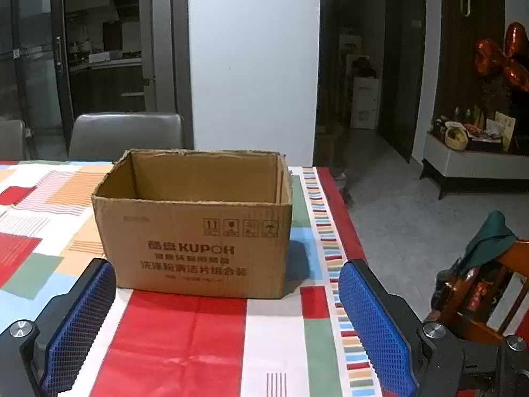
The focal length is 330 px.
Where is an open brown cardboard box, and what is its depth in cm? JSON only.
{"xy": [195, 223], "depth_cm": 35.9}
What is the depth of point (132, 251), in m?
0.388
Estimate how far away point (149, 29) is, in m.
1.657
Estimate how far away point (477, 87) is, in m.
1.965
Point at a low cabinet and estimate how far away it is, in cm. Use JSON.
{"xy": [505, 164], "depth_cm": 183.2}
